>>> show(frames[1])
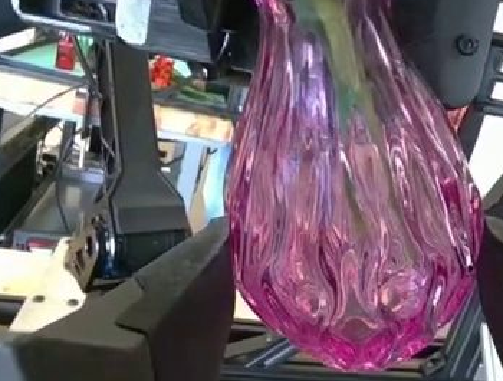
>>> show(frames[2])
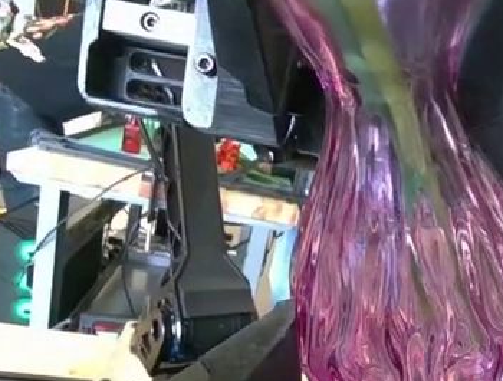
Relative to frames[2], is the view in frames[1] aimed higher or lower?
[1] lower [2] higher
[1] lower
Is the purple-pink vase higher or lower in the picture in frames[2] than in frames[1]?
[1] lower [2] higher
[1] lower
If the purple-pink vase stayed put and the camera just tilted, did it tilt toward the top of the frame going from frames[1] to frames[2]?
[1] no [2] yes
[2] yes
